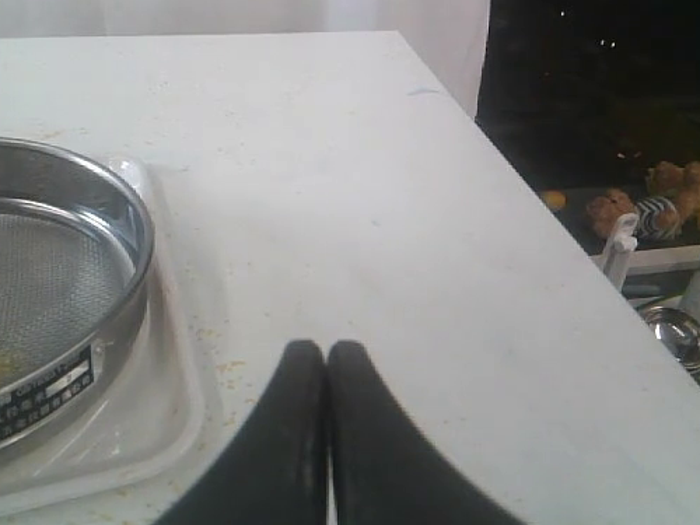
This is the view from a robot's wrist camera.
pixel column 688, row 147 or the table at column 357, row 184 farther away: Pixel column 688, row 147
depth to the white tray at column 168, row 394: 325 mm
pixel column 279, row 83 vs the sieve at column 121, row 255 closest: The sieve at column 121, row 255
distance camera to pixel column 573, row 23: 2011 mm
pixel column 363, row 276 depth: 404 mm
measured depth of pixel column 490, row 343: 370 mm
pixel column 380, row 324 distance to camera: 374 mm
